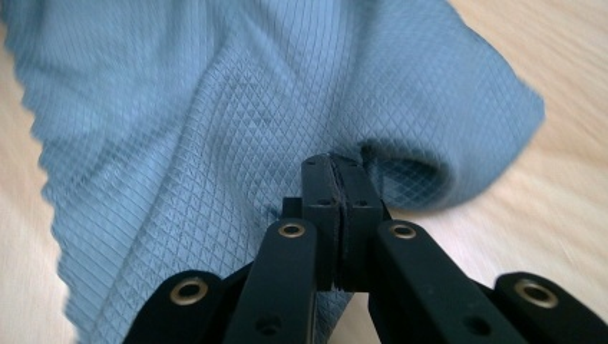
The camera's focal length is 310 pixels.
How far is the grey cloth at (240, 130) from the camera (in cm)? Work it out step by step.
Physical size ≈ 15.8 cm
Edges: (48, 174), (510, 70)
Apparent size = √((510 − 48)² + (174 − 70)²) = 474 px
Distance = focal length × physical size ÷ apparent size = 310 × 15.8 ÷ 474 = 10.3 cm
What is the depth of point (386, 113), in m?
0.09
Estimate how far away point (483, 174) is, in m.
0.10
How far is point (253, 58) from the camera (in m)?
0.11
